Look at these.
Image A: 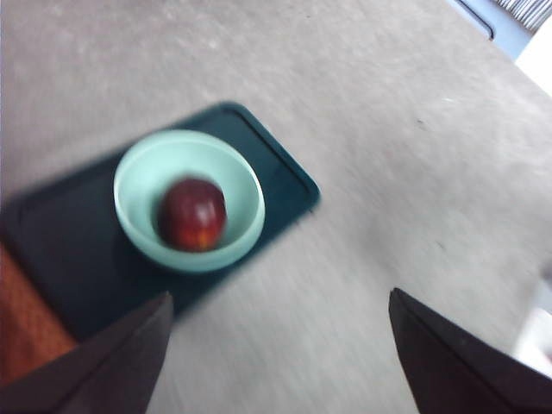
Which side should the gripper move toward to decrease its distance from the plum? left
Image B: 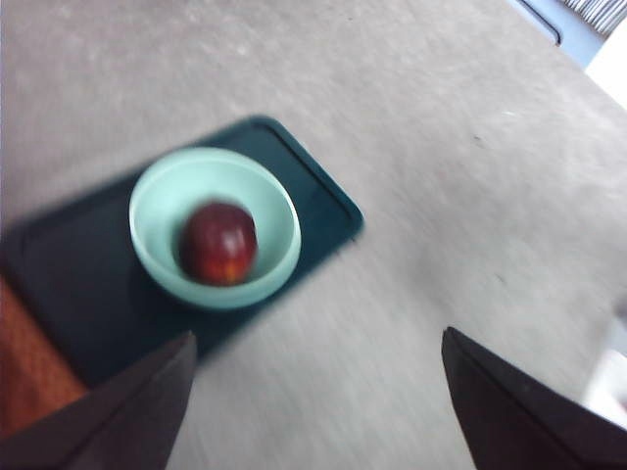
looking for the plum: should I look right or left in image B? left
